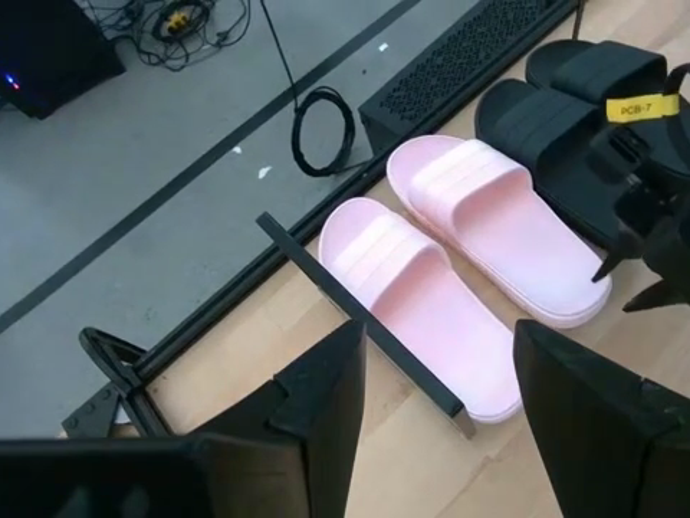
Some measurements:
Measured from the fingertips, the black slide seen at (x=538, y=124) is 0.391m away.
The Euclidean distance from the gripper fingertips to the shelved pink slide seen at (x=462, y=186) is 0.339m.
